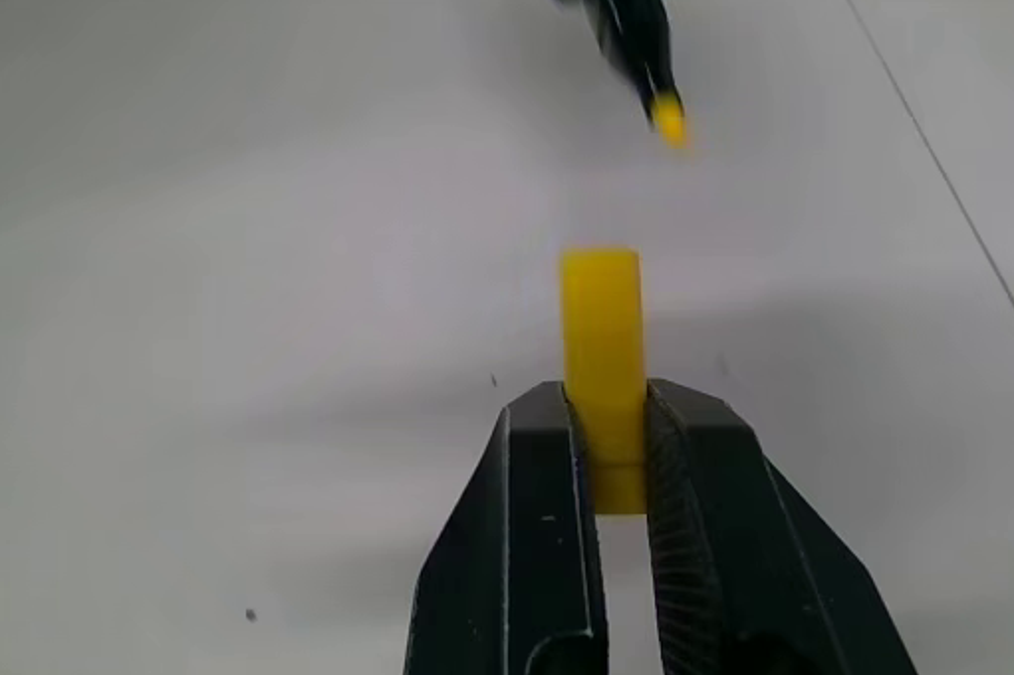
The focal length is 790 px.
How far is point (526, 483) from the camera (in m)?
0.073
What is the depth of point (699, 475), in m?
0.071
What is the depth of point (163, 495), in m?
0.167
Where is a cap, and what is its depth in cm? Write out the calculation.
Pixel: (600, 354)
Endpoints: (600, 249), (610, 513)
Size in the image = sqrt((610 - 600)**2 + (513 - 249)**2) = 264 px
True size ~ 3.1 cm
Depth = focal length * true size / size in the image = 790 * 3.1 / 264 = 9.3 cm
